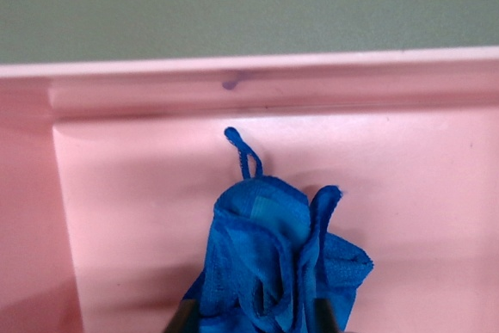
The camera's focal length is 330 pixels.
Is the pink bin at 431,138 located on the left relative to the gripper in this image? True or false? False
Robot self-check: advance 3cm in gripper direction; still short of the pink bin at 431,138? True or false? True
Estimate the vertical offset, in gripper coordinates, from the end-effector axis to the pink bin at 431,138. Up by 8.9cm
